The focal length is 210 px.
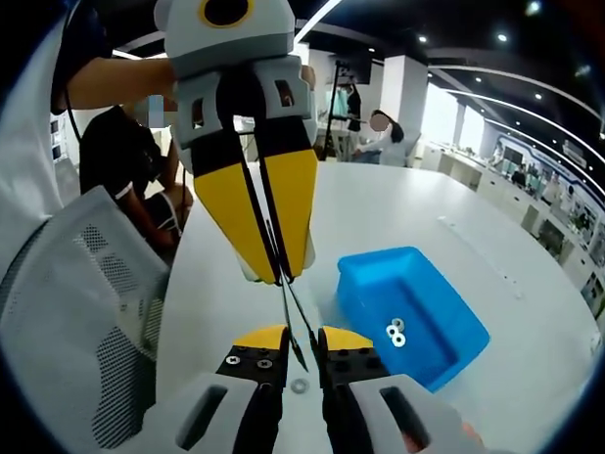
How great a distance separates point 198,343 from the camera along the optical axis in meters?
0.17

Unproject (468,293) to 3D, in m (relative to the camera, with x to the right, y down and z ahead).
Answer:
(0.266, 0.103, 0.240)

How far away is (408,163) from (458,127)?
3.69 meters

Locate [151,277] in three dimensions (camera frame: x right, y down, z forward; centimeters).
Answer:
(-20.2, 6.5, 21.6)

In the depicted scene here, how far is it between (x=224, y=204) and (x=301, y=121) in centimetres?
4.9

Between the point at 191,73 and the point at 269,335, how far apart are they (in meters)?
0.16

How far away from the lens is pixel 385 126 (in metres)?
2.00

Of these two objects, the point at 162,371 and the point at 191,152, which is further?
the point at 162,371

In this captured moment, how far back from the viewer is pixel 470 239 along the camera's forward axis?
0.38 m

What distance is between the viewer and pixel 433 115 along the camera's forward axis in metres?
3.54

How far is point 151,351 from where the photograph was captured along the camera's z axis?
155 millimetres

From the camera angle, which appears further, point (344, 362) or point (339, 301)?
point (339, 301)

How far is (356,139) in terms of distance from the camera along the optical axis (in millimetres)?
2234

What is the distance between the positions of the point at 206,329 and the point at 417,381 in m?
0.23

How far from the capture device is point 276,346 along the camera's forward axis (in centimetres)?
8.1

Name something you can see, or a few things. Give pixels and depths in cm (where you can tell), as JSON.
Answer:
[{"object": "tweezers", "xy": [297, 350]}, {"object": "small flat metal washer", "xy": [300, 386], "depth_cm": 14.4}, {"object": "smooth white table", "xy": [400, 208], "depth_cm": 46.9}, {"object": "container", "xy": [376, 289], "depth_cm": 24.9}]

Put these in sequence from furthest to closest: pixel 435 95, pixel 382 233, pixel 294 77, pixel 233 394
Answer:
pixel 435 95 → pixel 382 233 → pixel 294 77 → pixel 233 394

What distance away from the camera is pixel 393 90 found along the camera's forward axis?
10.478 feet
